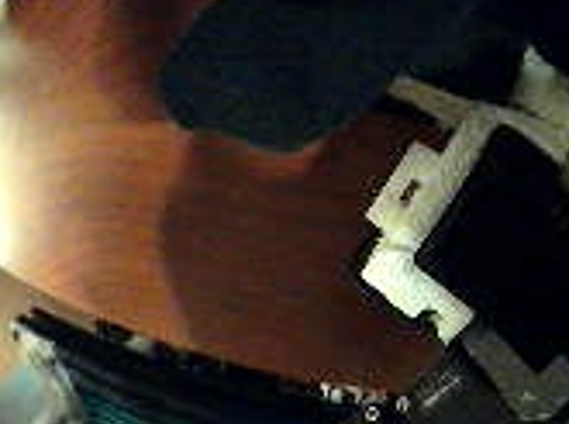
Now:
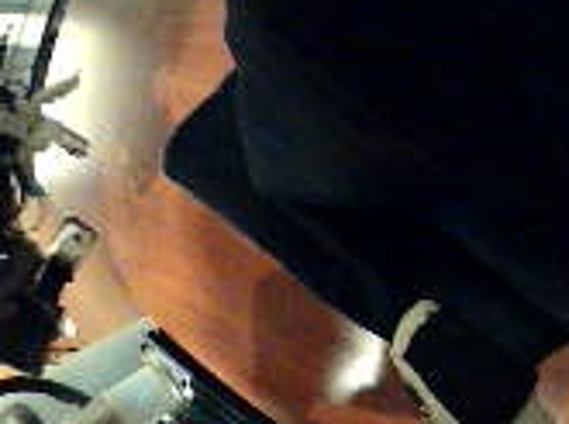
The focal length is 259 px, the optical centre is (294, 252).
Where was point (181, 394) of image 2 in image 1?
[61, 385]
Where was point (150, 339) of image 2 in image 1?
[16, 322]
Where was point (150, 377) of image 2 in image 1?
[23, 369]
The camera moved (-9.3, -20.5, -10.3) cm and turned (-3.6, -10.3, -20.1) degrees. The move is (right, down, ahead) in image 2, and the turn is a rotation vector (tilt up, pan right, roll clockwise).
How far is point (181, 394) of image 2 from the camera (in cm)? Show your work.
Match in image 1: (61, 385)
Lens distortion: too large to triangulate
Depth ≈ 40.1 cm
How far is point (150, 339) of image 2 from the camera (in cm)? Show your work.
Match in image 1: (16, 322)
Lens distortion: too large to triangulate
Depth ≈ 41.1 cm
